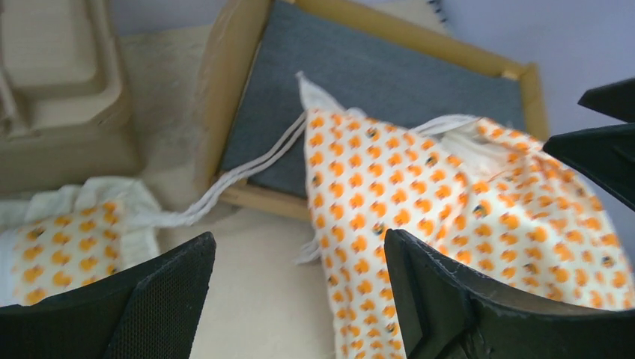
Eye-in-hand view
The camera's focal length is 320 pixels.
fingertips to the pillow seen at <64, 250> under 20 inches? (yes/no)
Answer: Yes.
